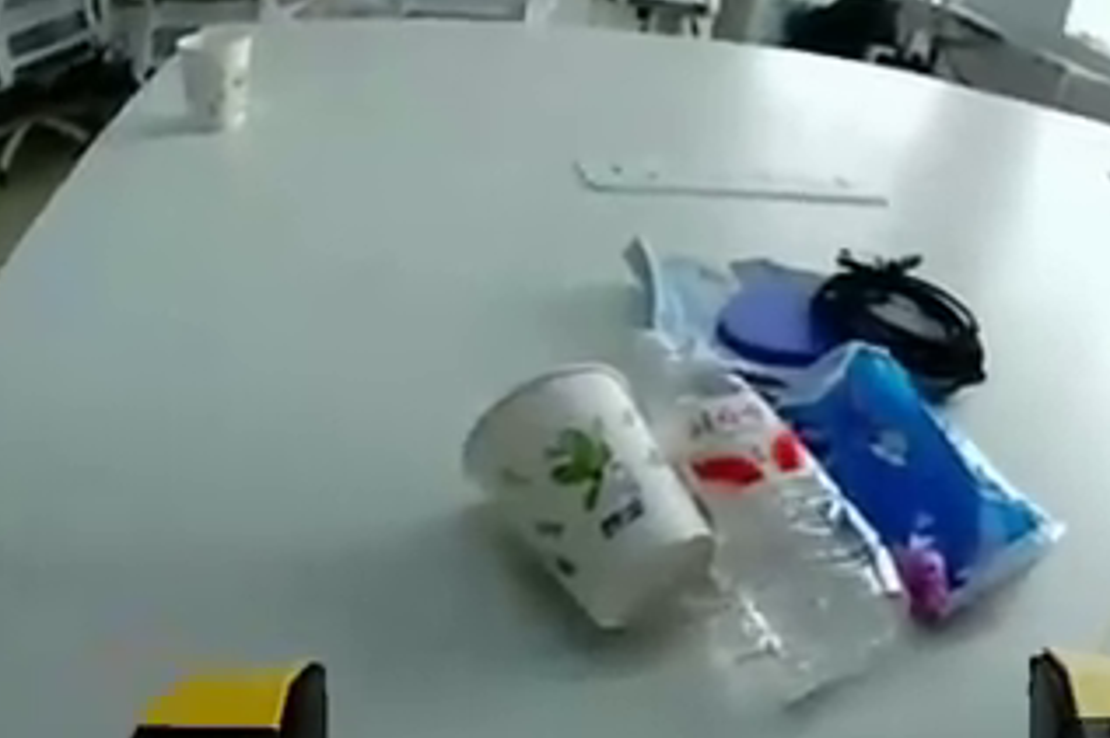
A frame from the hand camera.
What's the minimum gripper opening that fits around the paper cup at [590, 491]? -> 0.060 m
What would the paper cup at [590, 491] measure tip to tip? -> 0.095 m
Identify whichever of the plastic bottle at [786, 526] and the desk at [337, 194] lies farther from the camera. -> the desk
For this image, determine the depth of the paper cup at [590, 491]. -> 0.249 m
